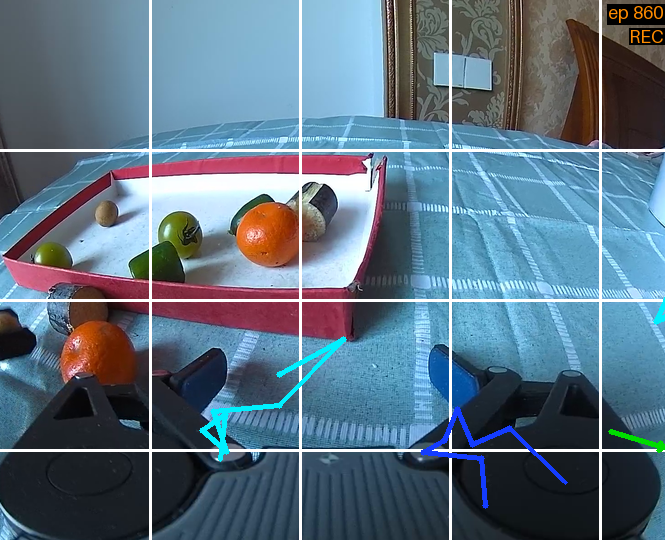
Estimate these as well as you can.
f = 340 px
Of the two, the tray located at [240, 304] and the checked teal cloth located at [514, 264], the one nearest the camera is the tray.
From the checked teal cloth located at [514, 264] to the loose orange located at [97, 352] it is 0.26 meters.
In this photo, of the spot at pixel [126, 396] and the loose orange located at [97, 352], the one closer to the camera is the spot at pixel [126, 396].
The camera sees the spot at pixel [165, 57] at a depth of 0.69 meters.
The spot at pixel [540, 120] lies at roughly 0.86 meters from the camera.
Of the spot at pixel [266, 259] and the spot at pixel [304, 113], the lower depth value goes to the spot at pixel [266, 259].
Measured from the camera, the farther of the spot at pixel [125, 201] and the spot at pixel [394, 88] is the spot at pixel [394, 88].
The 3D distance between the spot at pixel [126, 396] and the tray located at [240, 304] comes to 0.09 meters.
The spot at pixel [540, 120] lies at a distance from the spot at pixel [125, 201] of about 1.12 meters.
